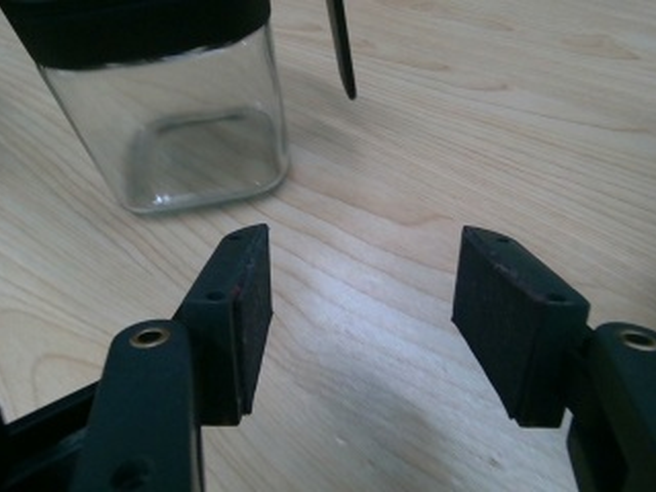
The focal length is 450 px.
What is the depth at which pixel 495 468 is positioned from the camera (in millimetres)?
116

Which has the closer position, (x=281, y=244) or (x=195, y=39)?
(x=195, y=39)

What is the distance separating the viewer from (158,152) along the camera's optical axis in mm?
152

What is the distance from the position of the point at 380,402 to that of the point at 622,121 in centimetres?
17.2

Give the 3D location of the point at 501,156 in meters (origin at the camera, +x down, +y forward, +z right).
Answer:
(-0.038, 0.191, 0.074)

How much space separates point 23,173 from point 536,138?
0.231 meters

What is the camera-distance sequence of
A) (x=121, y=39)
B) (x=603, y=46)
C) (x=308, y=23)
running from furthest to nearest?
(x=308, y=23) > (x=603, y=46) > (x=121, y=39)

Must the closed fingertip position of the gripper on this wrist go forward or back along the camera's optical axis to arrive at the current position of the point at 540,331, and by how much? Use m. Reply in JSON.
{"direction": "back", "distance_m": 0.044}

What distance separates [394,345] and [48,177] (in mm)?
170

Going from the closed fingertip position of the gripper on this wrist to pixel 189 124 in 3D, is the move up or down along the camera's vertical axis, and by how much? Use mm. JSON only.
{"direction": "up", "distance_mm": 47}

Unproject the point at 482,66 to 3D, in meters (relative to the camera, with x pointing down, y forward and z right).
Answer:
(-0.095, 0.235, 0.082)

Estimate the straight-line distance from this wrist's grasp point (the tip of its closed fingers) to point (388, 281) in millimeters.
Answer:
44

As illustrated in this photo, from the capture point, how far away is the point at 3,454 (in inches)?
2.17

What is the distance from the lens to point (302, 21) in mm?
278

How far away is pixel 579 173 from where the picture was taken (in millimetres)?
182

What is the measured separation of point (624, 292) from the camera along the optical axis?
147mm

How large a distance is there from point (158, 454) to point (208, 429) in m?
0.085

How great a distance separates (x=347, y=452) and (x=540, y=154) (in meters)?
0.146

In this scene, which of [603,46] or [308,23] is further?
[308,23]

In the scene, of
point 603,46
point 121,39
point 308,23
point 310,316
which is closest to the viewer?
point 121,39

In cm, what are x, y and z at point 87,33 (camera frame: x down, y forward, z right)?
(-5.6, 11.6, -6.3)

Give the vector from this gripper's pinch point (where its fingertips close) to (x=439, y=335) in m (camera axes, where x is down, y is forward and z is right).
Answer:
(0.022, 0.028, 0.026)

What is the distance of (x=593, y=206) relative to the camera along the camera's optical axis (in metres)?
0.171

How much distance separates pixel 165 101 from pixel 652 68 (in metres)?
0.238

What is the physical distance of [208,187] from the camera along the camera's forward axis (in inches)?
6.69

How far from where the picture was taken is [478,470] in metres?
0.116
